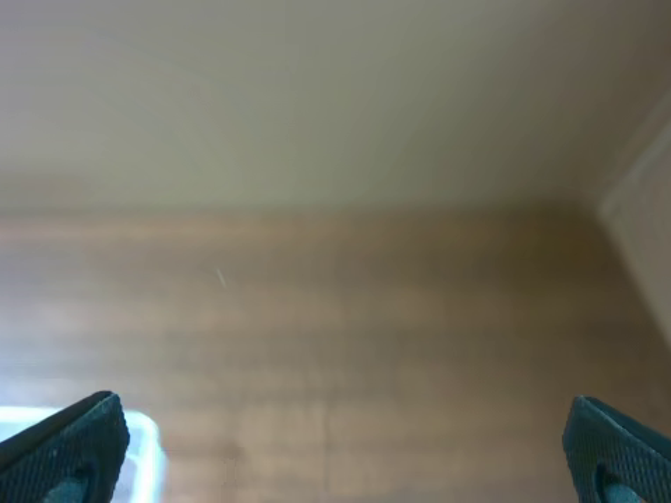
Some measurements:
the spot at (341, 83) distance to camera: 505mm.
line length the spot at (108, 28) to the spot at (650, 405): 747mm.
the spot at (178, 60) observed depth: 464mm.
